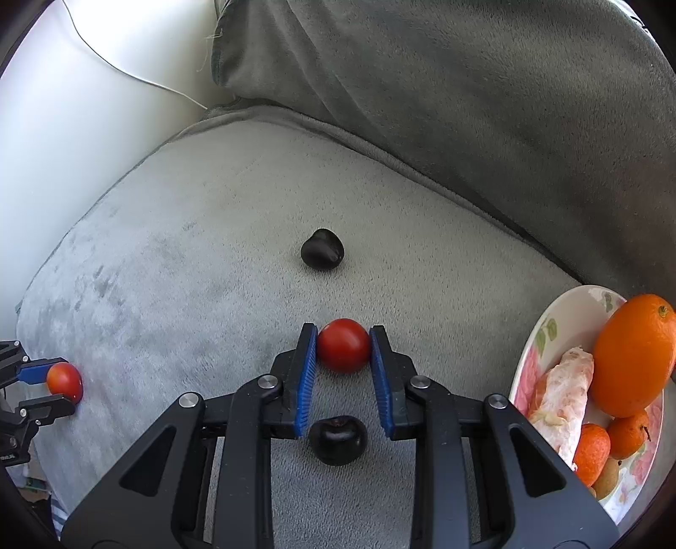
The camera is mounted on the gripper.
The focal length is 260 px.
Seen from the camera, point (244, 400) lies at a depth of 6.8 cm.
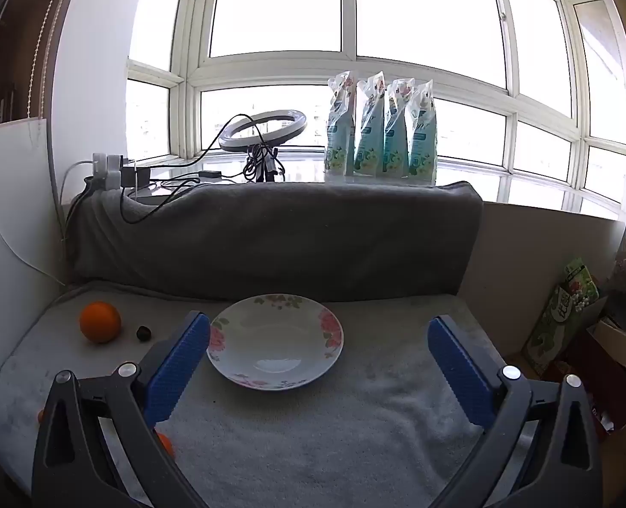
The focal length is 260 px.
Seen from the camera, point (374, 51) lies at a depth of 87.6 cm.
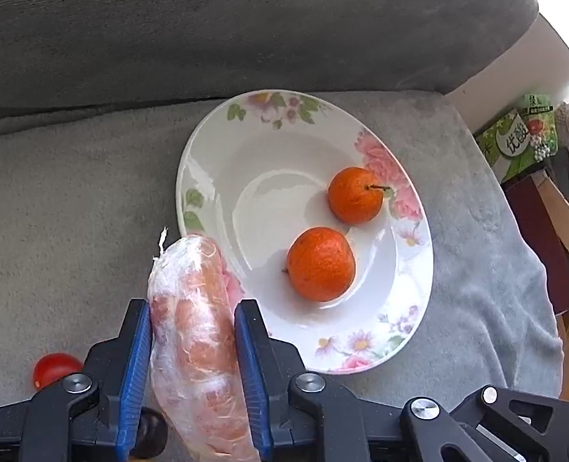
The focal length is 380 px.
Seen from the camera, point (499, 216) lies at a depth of 38.6 cm.
